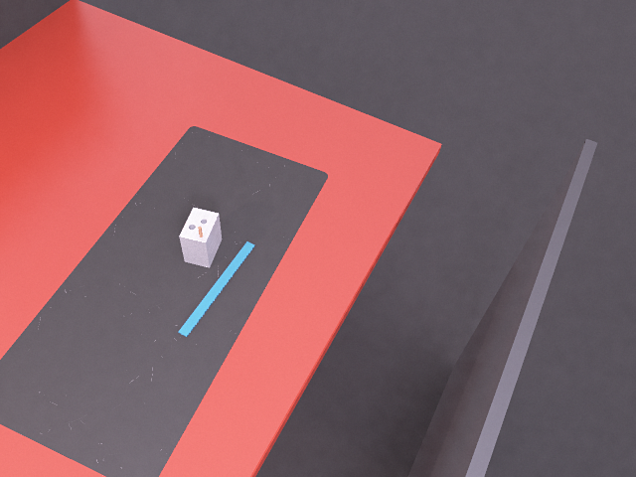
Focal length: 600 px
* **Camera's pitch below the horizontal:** 54°
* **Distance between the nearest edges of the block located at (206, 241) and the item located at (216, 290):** 2.7 centimeters
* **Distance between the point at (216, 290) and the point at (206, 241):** 8.6 centimeters
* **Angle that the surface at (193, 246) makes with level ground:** 90°
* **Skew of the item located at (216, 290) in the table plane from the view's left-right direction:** 62°
